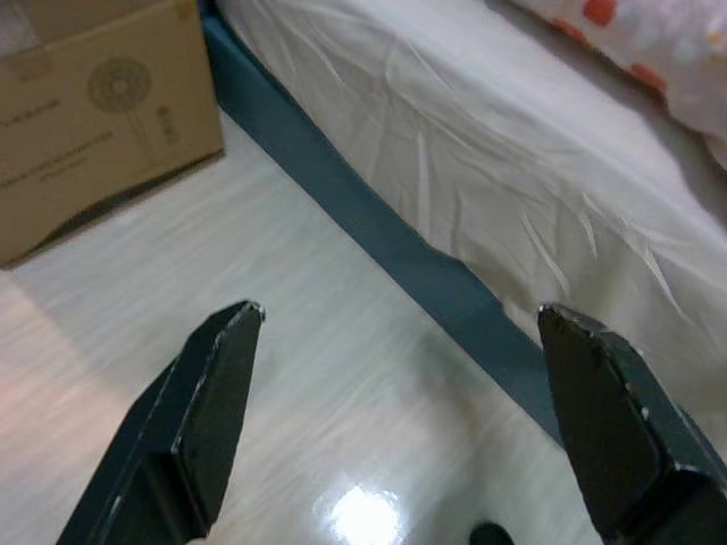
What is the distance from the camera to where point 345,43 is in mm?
553

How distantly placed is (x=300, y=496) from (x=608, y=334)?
67.5 cm

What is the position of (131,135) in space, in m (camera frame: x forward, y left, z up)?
(0.717, 0.369, 0.205)

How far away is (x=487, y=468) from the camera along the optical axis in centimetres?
72.5

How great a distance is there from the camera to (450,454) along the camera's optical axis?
724mm

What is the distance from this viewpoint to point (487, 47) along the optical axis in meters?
0.489

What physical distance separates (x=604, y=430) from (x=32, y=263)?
0.931 m

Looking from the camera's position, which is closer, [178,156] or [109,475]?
[109,475]

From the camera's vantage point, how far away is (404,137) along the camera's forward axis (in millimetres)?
555

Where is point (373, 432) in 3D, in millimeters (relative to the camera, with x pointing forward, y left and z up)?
(718, -7, -257)

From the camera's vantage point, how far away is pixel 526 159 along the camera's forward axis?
1.487 feet

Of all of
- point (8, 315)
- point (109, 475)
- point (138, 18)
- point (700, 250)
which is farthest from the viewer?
point (8, 315)

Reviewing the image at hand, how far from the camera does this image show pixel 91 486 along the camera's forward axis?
0.063 meters

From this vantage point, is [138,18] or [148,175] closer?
[138,18]

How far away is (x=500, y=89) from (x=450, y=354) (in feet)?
1.528

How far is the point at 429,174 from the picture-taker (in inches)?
21.85

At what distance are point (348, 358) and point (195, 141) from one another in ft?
1.522

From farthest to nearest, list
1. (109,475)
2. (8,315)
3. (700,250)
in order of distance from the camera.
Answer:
(8,315), (700,250), (109,475)

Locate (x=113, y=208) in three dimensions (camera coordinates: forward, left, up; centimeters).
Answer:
(82.3, 45.7, 10.5)

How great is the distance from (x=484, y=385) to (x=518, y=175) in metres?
0.430

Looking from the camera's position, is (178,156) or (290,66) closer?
(290,66)

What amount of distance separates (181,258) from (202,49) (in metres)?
0.343

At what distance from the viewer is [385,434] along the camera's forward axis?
2.361ft
